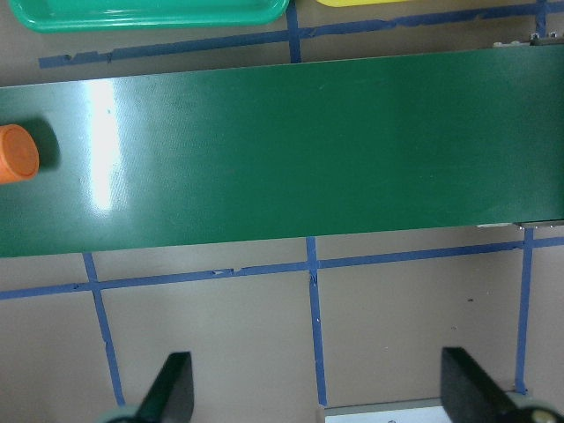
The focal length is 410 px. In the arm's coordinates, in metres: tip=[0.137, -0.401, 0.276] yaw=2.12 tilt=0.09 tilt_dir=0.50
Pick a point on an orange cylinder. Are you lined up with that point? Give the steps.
Orange cylinder: at (18, 149)
Where the gripper would land: (298, 230)
Error right in the image: about -0.226 m
Error up in the image: about 0.077 m
Image right, in the arm's axes = (cos(yaw), sin(yaw)) = (cos(2.12), sin(2.12)) = (-0.522, 0.853)
Image up, in the arm's axes = (-sin(yaw), cos(yaw)) = (-0.853, -0.522)
Move = error right * image right + error up * image up = -0.226 * (-0.522, 0.853) + 0.077 * (-0.853, -0.522) = (0.052, -0.233) m
New position = tip + move = (0.137, -0.401) + (0.052, -0.233) = (0.189, -0.634) m
Distance to move = sqrt(0.052^2 + (-0.233)^2) = 0.239 m
Lined up (within 0.02 m)? 0.239 >= 0.02, so no
